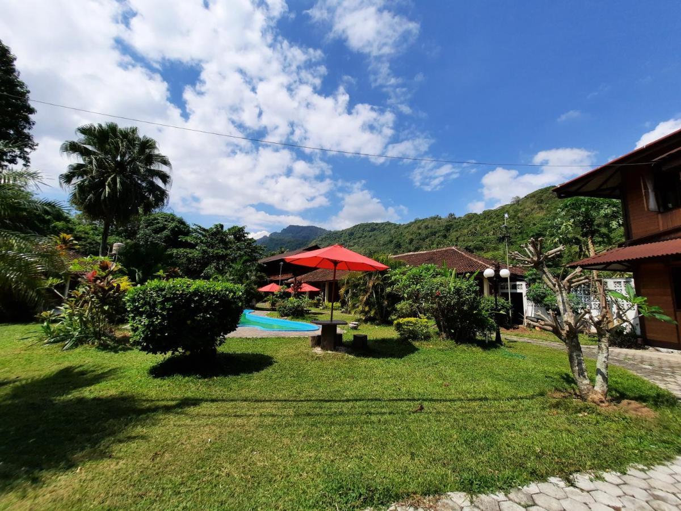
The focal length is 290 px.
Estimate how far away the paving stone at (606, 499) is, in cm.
232.2
